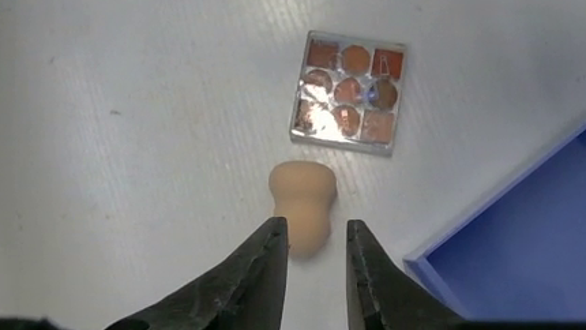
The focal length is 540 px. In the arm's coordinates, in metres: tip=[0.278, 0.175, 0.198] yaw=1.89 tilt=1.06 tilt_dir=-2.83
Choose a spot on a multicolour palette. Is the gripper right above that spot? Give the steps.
Multicolour palette: pixel (350, 93)
Spot straight below the gripper: (325, 251)
Gap right in the picture ≈ 0.016 m
Gap up in the picture ≈ 0.099 m
Picture right, in the arm's axes = (cos(yaw), sin(yaw)) = (cos(1.89), sin(1.89)) = (-0.314, 0.949)
Picture up, in the arm's axes = (-sin(yaw), cos(yaw)) = (-0.949, -0.314)
Move = gap right × picture right + gap up × picture up = 0.016 × (-0.314, 0.949) + 0.099 × (-0.949, -0.314) = (-0.099, -0.016) m
Goal = tip + move = (0.278, 0.175) + (-0.099, -0.016) = (0.179, 0.159) m
Length of the move = √((-0.099)² + (-0.016)²) = 0.100 m
Lined up (within 0.02 m)? 0.100 ≥ 0.02, so no
